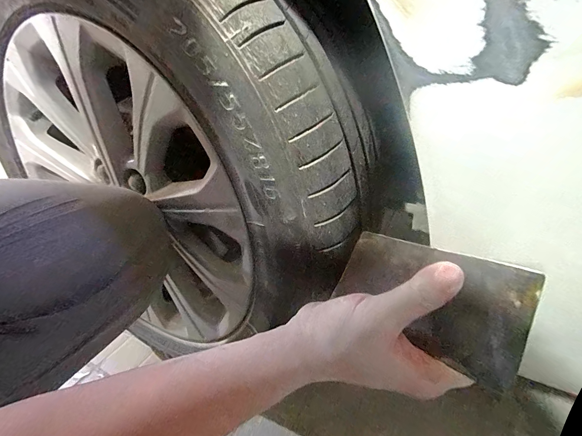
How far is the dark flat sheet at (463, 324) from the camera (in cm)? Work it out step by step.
Edge pixels: (338, 282), (528, 338)
True size ≈ 13.4 cm
Size in pixels = sqrt((528 - 338)^2 + (338 - 282)^2) = 198 px
Focal length ≈ 300 px
Distance = focal length * true size / size in pixels = 300 * 13.4 / 198 = 20.3 cm
